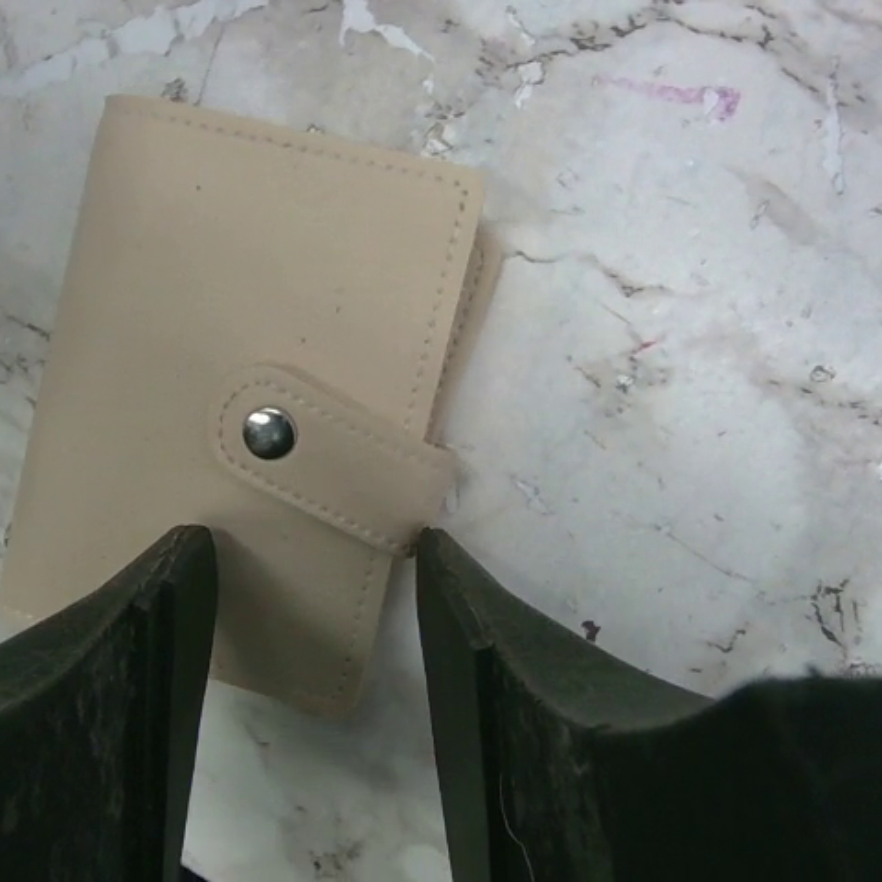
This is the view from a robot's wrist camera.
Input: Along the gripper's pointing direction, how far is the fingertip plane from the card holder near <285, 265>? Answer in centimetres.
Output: In the pointing direction, the distance still to close between the jaws and the card holder near <285, 265> is 3.6 centimetres.
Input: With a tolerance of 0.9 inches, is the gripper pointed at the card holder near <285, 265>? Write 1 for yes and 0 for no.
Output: 0
